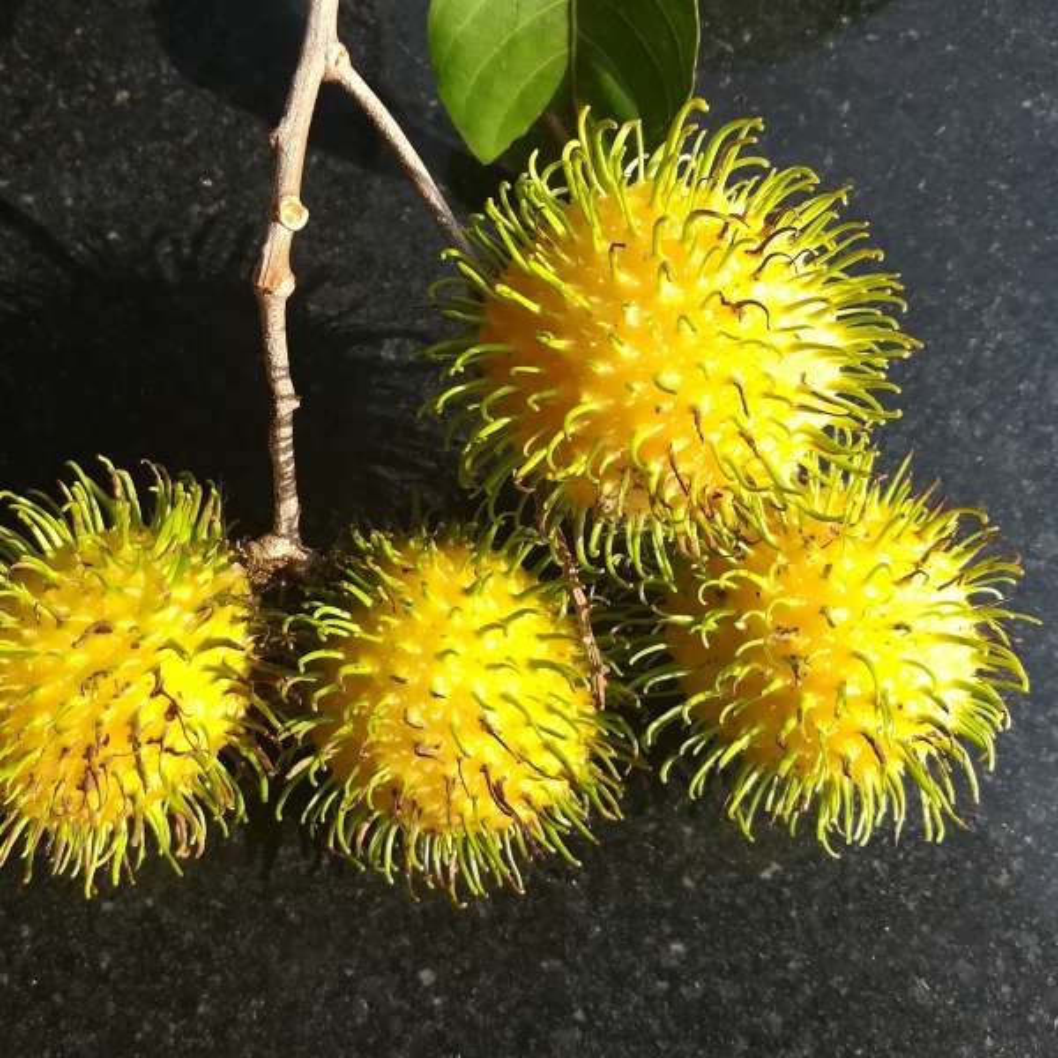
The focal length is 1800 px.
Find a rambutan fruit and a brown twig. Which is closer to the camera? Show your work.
Rambutan fruit: pixel (662, 328), depth: about 21.1 cm
Brown twig: pixel (395, 141), depth: about 24.5 cm
Comparison: 21.1 < 24.5
Closer to the camera: rambutan fruit
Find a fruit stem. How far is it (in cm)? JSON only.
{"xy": [582, 618], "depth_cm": 24.3}
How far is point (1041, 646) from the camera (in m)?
0.286
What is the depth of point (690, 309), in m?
0.211
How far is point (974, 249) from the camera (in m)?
0.289
